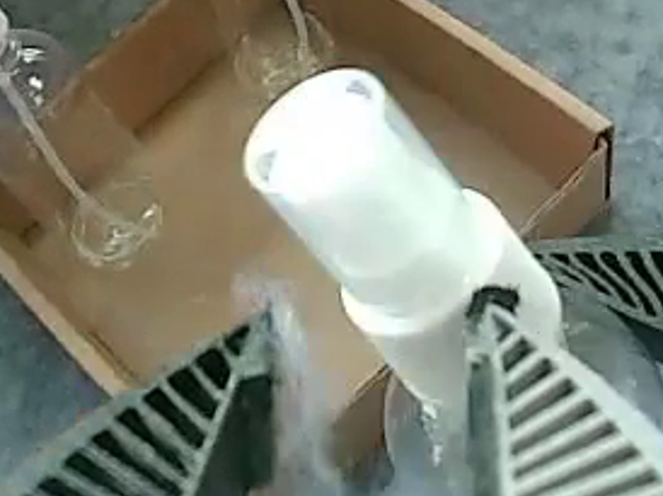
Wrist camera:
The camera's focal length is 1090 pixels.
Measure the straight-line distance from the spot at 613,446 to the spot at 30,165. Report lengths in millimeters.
253 mm
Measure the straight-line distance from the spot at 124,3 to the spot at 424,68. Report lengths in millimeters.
137 mm
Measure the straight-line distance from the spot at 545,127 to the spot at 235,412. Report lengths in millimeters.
224 mm
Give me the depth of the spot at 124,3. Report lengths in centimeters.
43.2 cm from the camera.
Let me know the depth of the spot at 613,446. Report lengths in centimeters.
The spot at 613,446 sits about 10.2 cm away.
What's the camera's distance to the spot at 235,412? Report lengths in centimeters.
12.4 cm.
